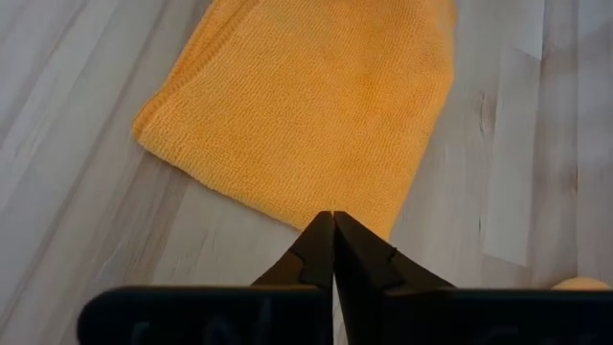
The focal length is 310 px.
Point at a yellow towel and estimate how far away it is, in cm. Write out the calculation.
Location: (294, 106)
Opposite edges: (192, 38), (428, 136)
Span in pixels = √((428 − 192)² + (136 − 38)²) = 256 px
Actual span ≈ 16.4 cm
Depth = focal length × actual span ÷ span in pixels = 310 × 16.4 ÷ 256 = 19.9 cm
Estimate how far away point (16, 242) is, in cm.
13.8
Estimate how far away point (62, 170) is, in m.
0.149
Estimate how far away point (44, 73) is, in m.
0.155
